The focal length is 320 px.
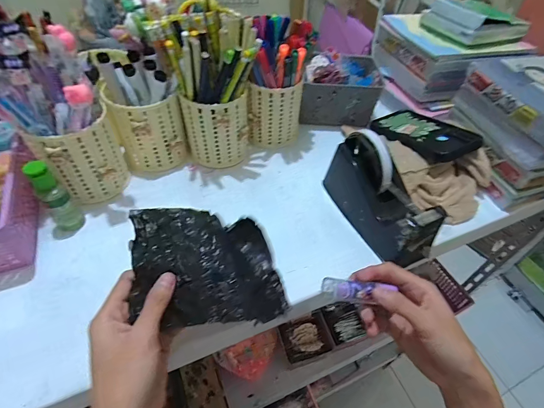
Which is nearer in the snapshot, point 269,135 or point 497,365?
point 269,135

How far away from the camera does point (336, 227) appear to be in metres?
0.401

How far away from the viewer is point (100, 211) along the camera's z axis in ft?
1.329

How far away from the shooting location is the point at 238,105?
40.7 centimetres

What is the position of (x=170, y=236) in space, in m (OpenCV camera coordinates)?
(-0.083, 0.027, 0.275)

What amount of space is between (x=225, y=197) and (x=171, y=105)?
13.0cm

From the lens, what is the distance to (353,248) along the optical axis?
37.8 centimetres

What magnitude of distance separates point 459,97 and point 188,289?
455 millimetres

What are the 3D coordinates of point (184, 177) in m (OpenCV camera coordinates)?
(-0.117, -0.036, 0.449)

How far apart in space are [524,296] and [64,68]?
1891mm

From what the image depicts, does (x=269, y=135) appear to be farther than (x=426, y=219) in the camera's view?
Yes

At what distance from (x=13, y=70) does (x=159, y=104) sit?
129 millimetres

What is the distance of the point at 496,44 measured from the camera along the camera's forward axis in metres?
0.489

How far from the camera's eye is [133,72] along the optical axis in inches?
14.85

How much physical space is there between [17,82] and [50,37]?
5.3cm

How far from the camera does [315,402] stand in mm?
977

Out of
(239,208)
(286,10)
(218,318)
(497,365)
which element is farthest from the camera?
(286,10)

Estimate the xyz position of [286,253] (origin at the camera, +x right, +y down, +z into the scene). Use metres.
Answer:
(0.018, 0.058, 0.377)

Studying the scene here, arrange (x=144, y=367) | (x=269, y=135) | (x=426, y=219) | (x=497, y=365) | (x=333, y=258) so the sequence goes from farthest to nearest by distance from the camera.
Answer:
(x=497, y=365)
(x=269, y=135)
(x=333, y=258)
(x=426, y=219)
(x=144, y=367)

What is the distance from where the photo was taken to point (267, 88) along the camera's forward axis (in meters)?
0.421

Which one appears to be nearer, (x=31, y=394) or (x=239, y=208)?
(x=31, y=394)

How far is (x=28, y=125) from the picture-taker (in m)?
0.331

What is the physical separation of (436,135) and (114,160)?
0.430 m
